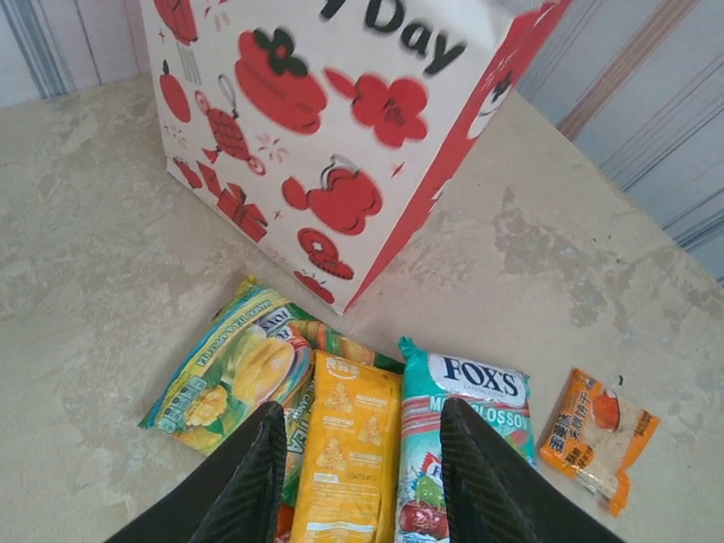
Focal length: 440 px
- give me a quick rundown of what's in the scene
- Several snack or candy packets lie on a worn, beige-grey surface, including a green-yellow one, a yellow-orange one, a teal Fox's one and a small orange one off to the right. A white box or bag with red printed pictures stands behind them. Two dark gripper fingers reach in from the bottom edge.
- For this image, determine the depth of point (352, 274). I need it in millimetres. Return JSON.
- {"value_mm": 322}
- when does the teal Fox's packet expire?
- Can't tell, no expiry date is readable on the Fox's packet in this photo.
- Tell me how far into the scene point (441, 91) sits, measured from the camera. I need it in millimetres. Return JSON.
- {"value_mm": 185}
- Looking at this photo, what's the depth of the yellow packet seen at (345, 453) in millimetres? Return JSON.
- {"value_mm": 285}
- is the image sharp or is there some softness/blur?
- Slightly soft, but mostly readable.
